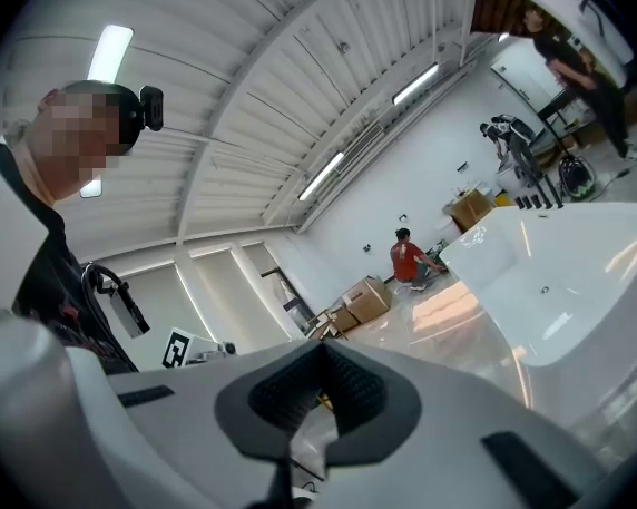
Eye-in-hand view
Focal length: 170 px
Question: What's the depth of point [178, 280] in this frame? (in metres) Leave out the unit.
Answer: 1.92

Question: As seen in the photo, which lies farther from the camera: point [372, 108] or point [227, 326]?
Answer: point [372, 108]

Question: Which one is closer to the lens, point [395, 213] or point [188, 203], in this image?
Answer: point [188, 203]

Question: Could you figure out which of point [307, 146] and point [427, 169] is farther away?
Answer: point [427, 169]

